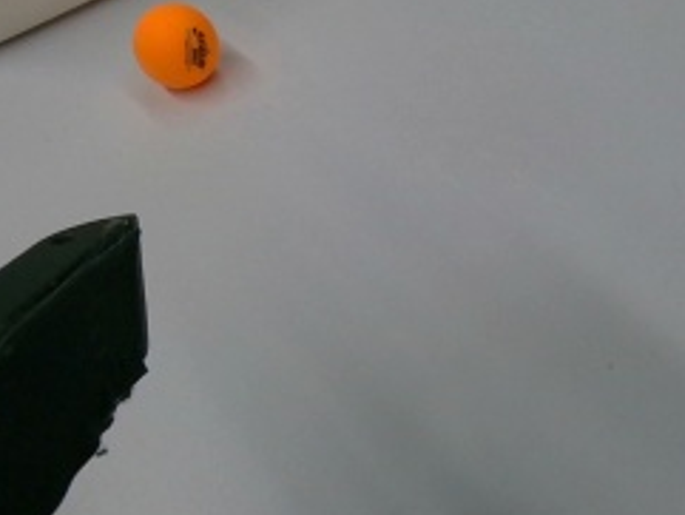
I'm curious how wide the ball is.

1.5 inches

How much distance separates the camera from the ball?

11.2 inches

